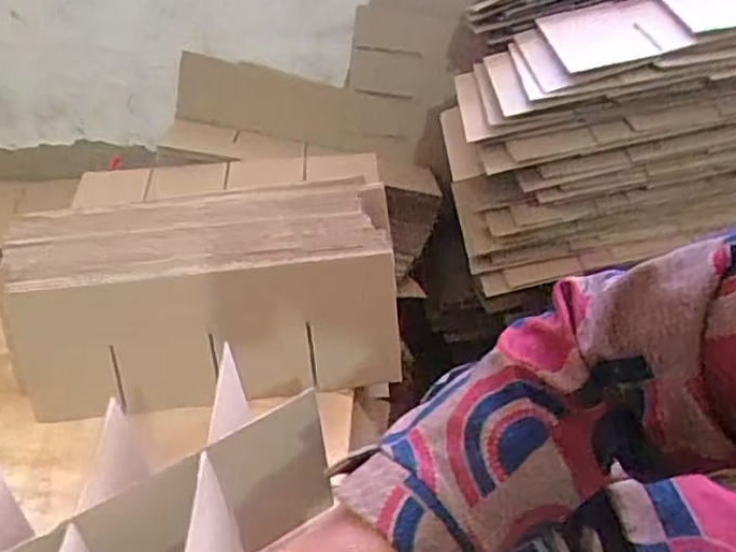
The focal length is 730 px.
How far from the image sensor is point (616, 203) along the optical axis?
724 millimetres

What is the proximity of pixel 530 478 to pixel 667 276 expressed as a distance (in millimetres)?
111

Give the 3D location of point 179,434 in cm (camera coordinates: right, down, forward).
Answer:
(-17.0, 14.3, 65.6)

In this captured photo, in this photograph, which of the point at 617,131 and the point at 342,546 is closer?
the point at 342,546

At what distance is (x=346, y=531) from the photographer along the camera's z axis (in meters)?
0.316

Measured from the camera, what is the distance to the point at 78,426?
67.3 centimetres

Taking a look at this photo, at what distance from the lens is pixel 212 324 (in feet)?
2.180

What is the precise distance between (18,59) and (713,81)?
0.814 meters

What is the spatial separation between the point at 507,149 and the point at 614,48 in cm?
14.8

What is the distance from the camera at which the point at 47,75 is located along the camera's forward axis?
93.7cm

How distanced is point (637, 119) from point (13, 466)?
2.127 feet

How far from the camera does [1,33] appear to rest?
91.0cm

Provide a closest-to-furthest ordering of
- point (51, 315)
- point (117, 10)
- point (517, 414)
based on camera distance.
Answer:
point (517, 414), point (51, 315), point (117, 10)

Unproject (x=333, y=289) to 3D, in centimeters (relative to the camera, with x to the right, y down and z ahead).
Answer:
(-3.1, 1.2, 66.3)

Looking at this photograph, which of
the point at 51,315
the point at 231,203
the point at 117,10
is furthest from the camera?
the point at 117,10

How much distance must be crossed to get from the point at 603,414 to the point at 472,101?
1.631 ft

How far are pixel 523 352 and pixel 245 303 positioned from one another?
0.359 m

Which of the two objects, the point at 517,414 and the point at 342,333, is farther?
the point at 342,333

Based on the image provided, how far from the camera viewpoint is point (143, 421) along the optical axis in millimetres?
651

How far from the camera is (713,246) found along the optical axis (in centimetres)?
31.5

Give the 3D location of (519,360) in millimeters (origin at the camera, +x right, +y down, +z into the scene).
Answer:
(73, 41, 353)

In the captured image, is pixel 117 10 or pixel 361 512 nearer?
pixel 361 512

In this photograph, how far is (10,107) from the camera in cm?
95.3
